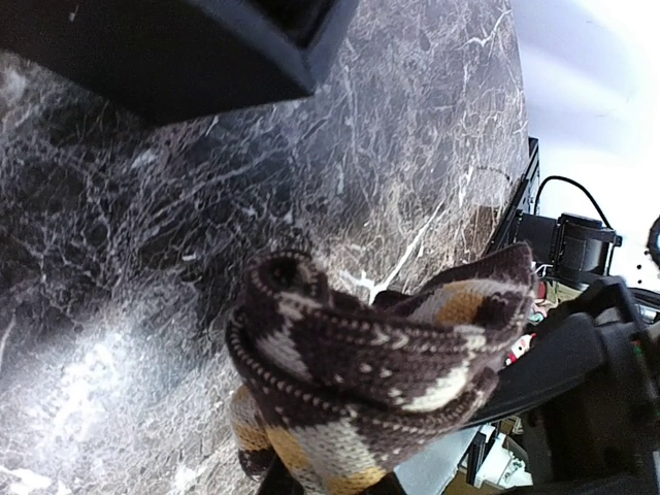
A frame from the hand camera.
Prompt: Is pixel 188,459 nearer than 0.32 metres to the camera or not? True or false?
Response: true

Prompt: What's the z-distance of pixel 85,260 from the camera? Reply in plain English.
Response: About 0.098 metres from the camera.

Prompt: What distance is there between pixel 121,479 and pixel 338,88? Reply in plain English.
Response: They're about 0.212 metres apart.

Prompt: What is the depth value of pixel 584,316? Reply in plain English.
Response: I'd estimate 0.088 metres.

